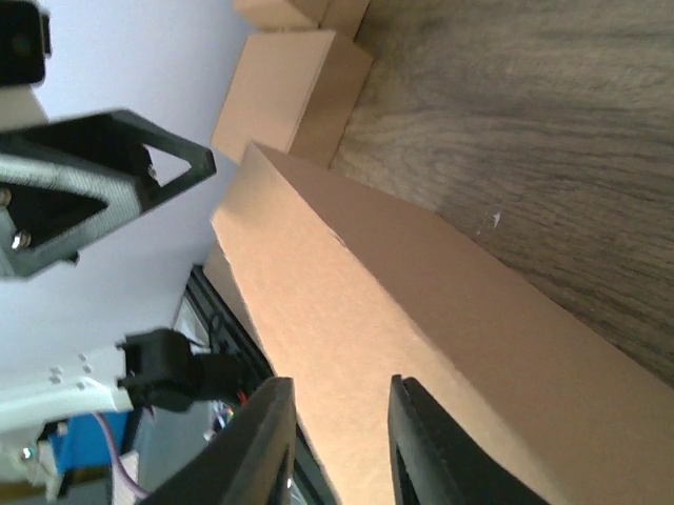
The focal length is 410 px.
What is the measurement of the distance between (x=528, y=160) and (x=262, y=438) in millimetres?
300

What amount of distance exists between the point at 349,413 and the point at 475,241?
228 mm

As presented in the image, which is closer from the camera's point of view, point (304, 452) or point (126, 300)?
point (304, 452)

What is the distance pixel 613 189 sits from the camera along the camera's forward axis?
0.255m

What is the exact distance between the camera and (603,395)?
0.158m

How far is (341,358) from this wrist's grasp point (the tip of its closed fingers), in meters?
0.047

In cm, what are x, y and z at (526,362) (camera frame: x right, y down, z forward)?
(6.9, 4.0, 14.7)

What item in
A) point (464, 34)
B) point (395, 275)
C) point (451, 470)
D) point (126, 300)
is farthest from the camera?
point (126, 300)

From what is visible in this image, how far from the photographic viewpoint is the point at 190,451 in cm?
64.0

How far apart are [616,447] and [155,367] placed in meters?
0.440

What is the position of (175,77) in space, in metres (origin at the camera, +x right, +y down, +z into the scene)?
(-0.263, -0.289, 0.671)

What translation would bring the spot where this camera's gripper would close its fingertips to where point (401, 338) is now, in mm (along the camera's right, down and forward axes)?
(19, -8, 32)

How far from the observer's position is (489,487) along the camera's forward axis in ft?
0.172

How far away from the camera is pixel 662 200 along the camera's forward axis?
235 millimetres

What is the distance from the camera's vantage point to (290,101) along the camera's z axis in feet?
1.570

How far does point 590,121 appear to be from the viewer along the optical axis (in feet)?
0.900

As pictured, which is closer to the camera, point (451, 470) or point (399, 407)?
point (451, 470)

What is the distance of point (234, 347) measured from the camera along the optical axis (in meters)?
0.578

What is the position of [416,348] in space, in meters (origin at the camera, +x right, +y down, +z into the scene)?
(0.024, 0.029, 0.122)

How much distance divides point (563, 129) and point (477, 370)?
9.44 inches

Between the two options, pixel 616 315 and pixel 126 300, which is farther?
pixel 126 300

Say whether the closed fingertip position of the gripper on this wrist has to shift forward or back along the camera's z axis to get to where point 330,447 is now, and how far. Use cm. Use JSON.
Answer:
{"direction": "forward", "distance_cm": 4.0}

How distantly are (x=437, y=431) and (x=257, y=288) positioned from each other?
14.0 centimetres

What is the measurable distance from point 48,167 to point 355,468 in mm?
176

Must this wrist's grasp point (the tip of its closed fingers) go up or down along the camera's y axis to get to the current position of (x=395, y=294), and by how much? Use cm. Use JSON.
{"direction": "up", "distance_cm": 2.0}

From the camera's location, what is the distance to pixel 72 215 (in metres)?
0.222

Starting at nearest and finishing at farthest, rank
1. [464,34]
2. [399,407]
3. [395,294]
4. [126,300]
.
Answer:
[399,407] < [395,294] < [464,34] < [126,300]
